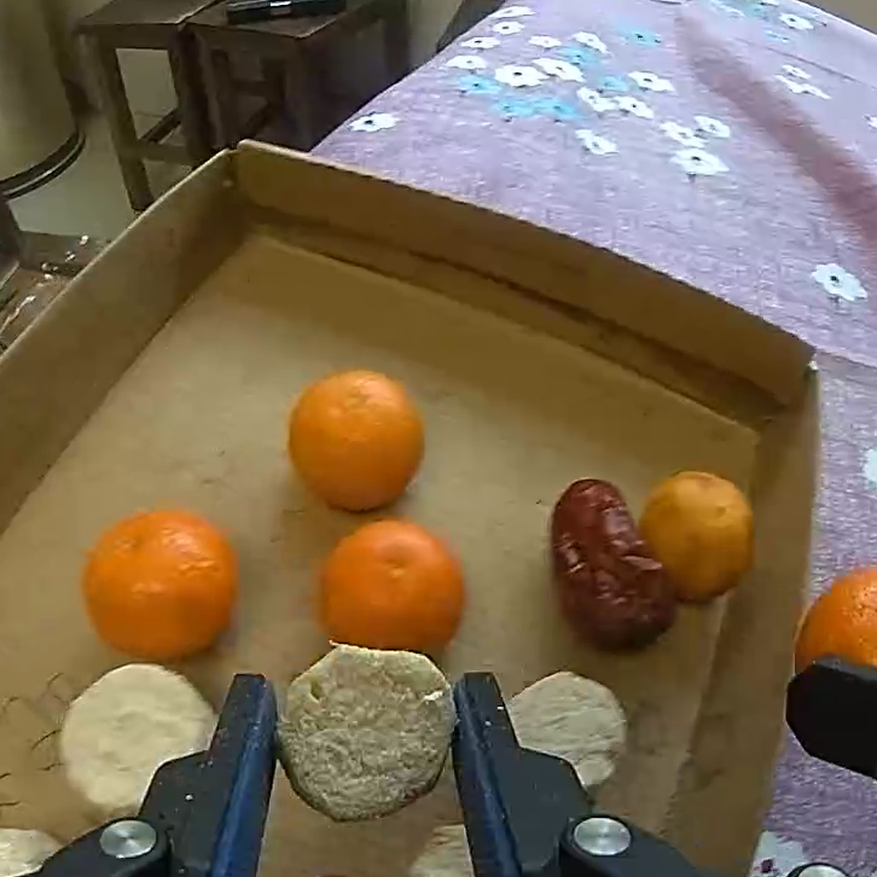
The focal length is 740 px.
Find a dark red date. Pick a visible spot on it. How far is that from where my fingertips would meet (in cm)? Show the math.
Where the fingertips would meet: pixel (363, 694), depth ≈ 13.1 cm
Dark red date: pixel (619, 594), depth ≈ 16.7 cm
Forward = object depth - fingertip depth = 16.7 - 13.1 = 3.6 cm
Right of the fingertips ≈ 6.0 cm
Down from the fingertips ≈ -1.3 cm
Straight-line distance = sqrt(forward^2 + right^2 + down^2) = sqrt(3.6^2 + 6.0^2 + (-1.3)^2) = 7.1 cm
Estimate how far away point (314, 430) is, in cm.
18.2
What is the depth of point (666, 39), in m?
0.388
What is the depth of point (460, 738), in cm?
10.9
